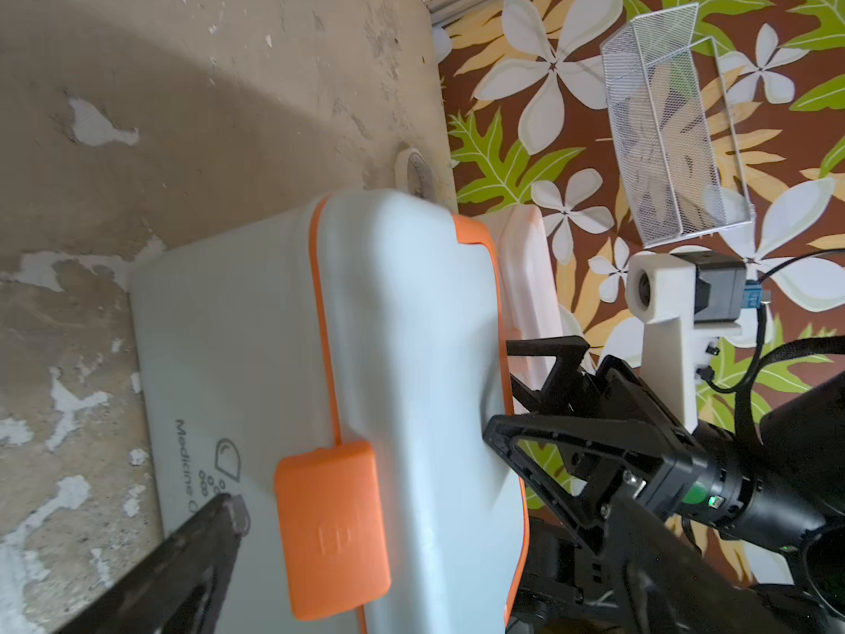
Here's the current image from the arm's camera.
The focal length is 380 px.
how much do we translate the arm in the plane perpendicular to the gripper's axis to target the orange latch located at x=332, y=531
Report lengths in centimetres. Roughly is fine.
3 cm left, 3 cm down.
Would the hand remain short of the orange latch located at x=332, y=531 following a 4 cm forward move along its axis? (yes/no)
No.
